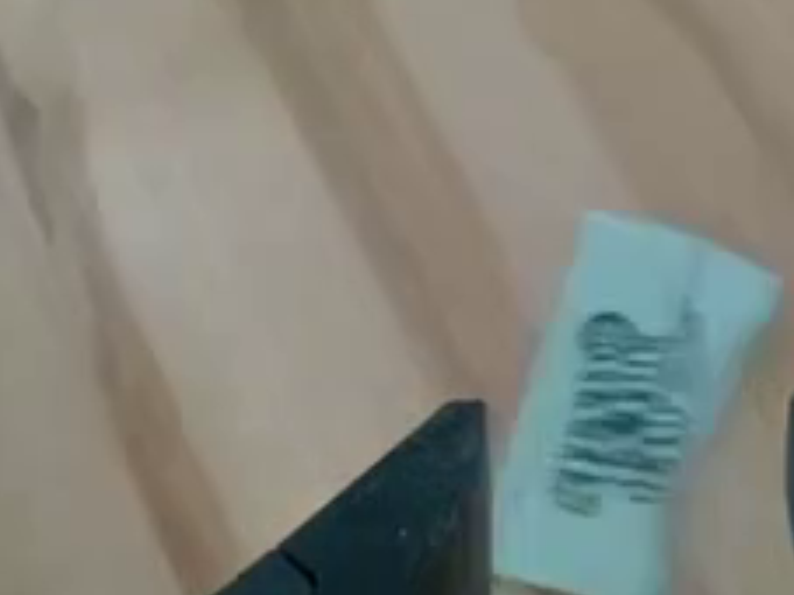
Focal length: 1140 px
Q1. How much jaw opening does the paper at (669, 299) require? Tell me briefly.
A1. The width of the paper at (669, 299) is 0.029 m.

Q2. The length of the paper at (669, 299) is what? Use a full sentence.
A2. The maximum extent of the paper at (669, 299) is roughly 0.061 m.

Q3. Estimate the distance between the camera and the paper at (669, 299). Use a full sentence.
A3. Seen from the camera, the paper at (669, 299) lies at a depth of 0.188 m.

